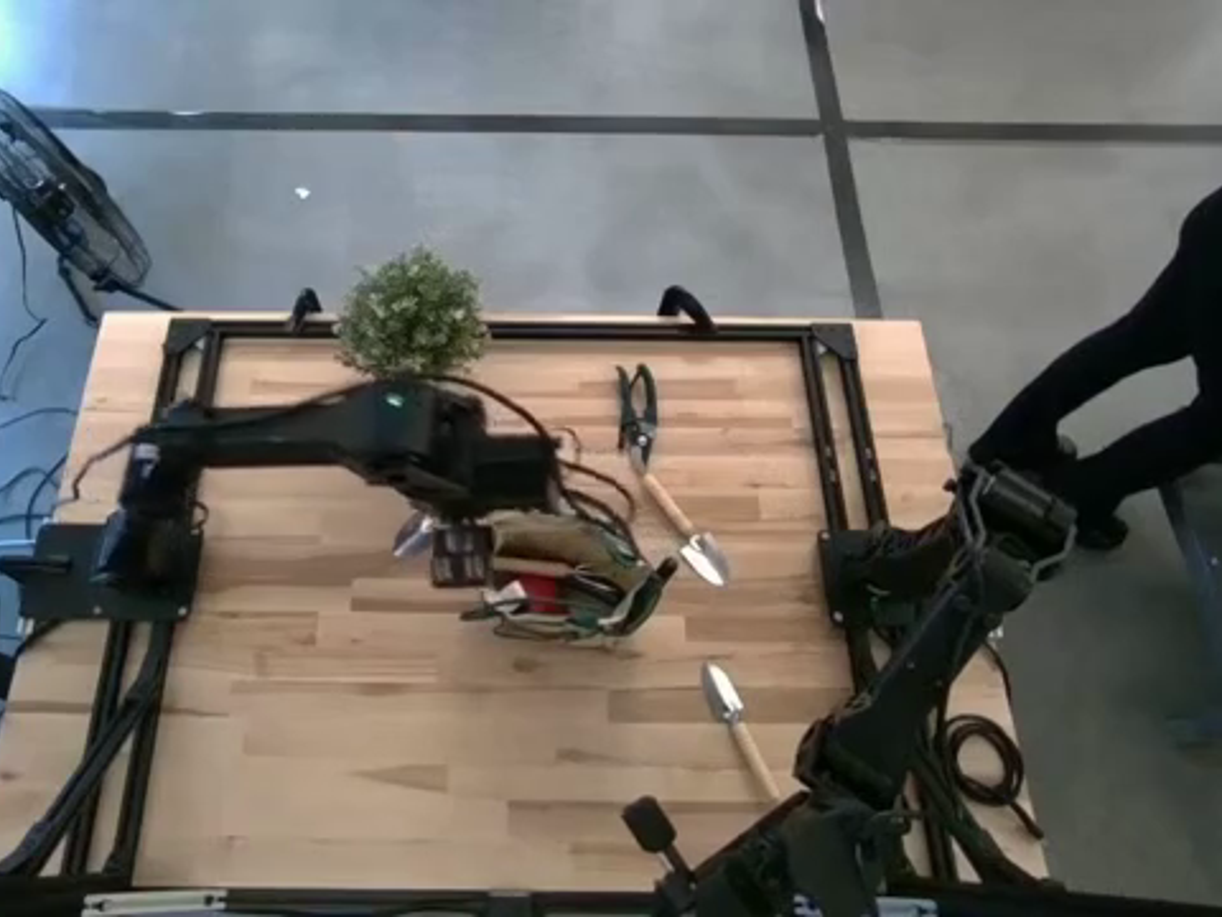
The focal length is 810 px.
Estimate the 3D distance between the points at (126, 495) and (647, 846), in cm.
51.4
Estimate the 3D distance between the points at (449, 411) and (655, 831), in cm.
36.6
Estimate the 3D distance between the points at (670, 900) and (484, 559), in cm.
31.0
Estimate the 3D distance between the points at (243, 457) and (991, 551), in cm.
58.1
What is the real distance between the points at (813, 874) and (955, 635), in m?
0.21
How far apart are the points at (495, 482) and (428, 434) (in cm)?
7.1
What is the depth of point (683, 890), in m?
0.62
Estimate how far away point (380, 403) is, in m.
0.60
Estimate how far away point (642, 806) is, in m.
0.64
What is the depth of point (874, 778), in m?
0.62
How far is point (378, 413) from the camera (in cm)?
59.7
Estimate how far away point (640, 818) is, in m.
0.64
